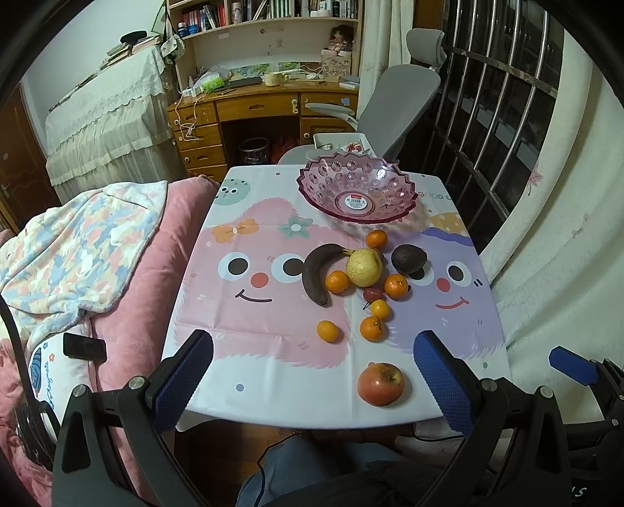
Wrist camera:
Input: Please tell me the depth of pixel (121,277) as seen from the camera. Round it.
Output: ~58 cm
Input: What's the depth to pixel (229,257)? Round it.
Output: ~48 cm
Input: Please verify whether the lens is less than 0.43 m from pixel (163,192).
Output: No
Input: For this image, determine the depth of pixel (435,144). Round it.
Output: ~83 cm
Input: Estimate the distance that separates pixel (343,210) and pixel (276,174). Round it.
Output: ~24 cm
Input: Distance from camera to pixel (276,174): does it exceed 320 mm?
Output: Yes
